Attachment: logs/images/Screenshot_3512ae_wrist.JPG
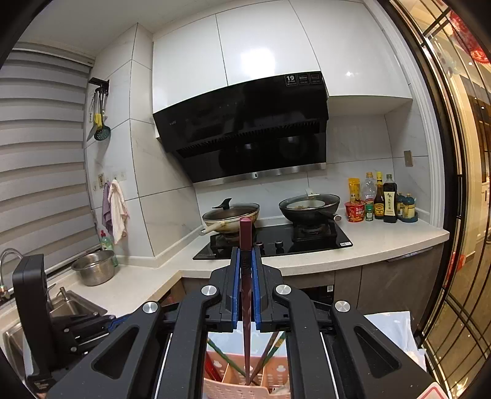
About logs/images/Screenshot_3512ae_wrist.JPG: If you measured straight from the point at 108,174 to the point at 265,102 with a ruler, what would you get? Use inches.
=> It comes to 34.8 inches.
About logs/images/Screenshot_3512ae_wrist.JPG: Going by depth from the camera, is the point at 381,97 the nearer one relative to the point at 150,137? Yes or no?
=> Yes
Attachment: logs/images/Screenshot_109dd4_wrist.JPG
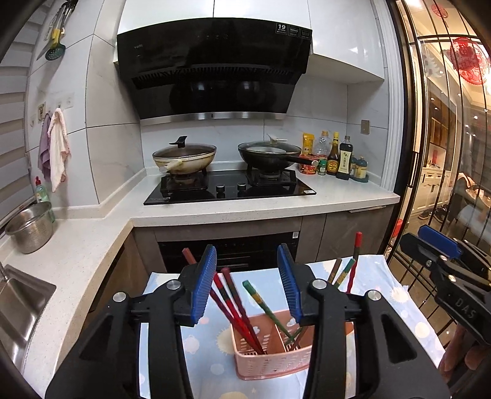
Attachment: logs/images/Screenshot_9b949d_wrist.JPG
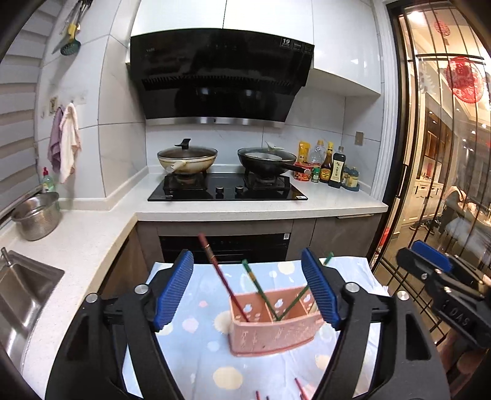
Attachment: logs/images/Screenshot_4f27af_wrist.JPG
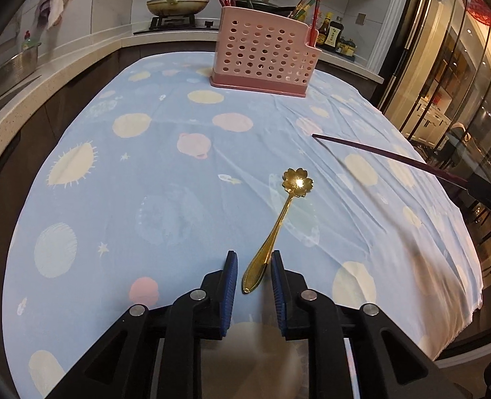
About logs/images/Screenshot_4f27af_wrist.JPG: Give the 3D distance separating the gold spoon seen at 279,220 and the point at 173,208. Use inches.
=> My estimate is 3.2 inches.
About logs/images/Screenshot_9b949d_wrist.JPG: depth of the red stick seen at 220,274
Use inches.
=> About 10.4 inches.
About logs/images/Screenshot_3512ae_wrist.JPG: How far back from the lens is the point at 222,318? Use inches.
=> The point at 222,318 sits about 2.5 inches away.
